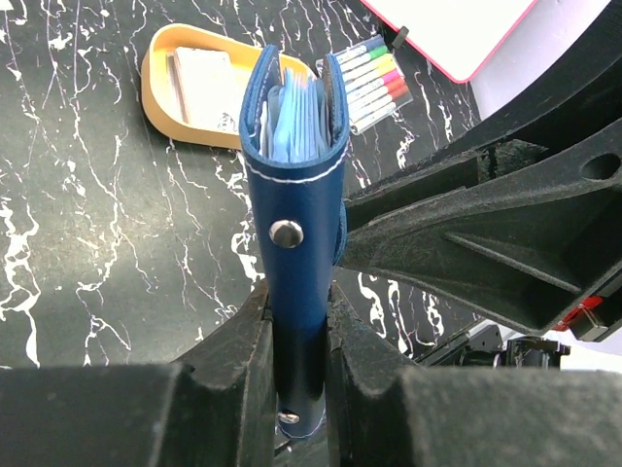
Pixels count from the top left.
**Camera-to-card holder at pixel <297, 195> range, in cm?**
About 7.8 cm

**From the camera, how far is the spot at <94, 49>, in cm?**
About 37.6 cm

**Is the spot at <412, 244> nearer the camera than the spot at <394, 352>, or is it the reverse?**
The spot at <394, 352>

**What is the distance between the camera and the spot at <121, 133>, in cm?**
About 37.7 cm

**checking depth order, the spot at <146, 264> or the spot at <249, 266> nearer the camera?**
The spot at <146, 264>

